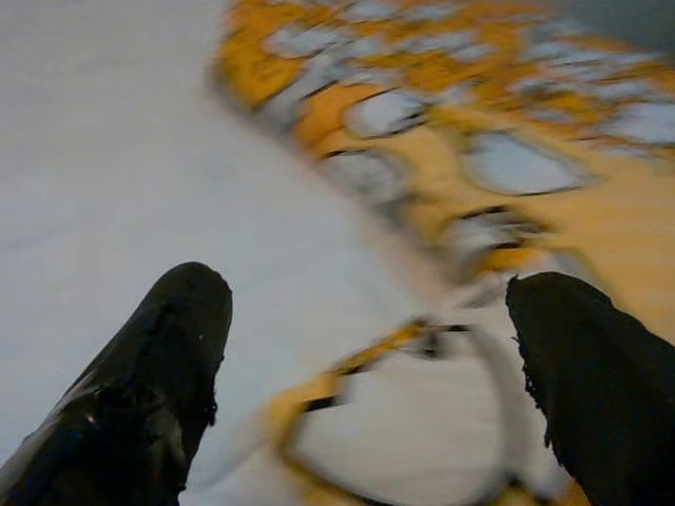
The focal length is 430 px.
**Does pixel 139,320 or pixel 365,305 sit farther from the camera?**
pixel 365,305

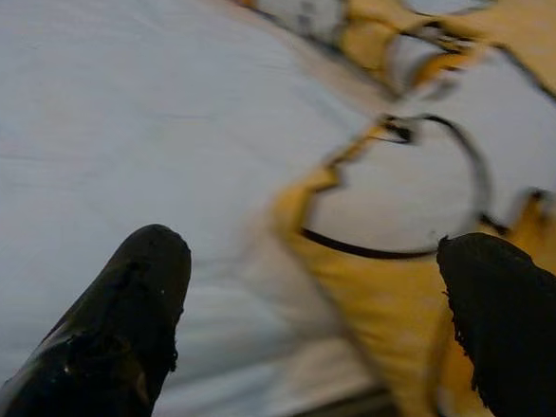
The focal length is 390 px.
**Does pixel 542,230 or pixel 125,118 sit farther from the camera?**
pixel 125,118

